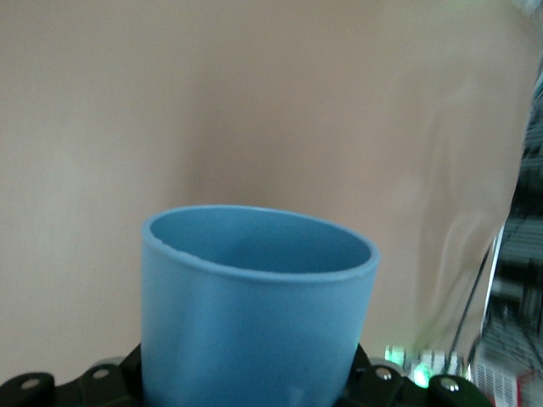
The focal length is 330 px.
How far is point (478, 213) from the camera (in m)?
0.689
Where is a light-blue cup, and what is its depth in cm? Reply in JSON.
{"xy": [255, 292], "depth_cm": 7.3}
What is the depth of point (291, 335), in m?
0.077
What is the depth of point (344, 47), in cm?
55.6
